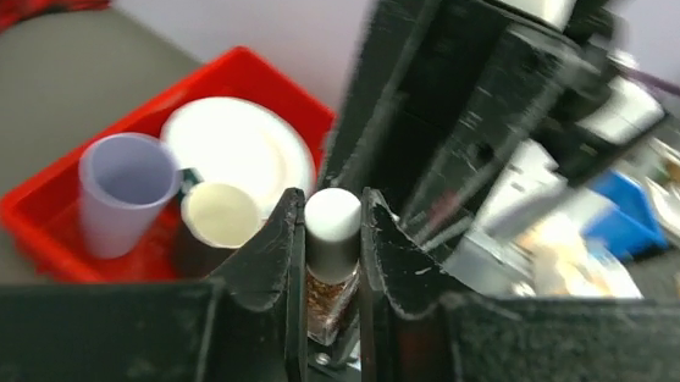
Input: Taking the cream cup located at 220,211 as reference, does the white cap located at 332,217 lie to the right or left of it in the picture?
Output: Right
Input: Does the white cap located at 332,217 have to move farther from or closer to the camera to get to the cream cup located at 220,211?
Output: Farther
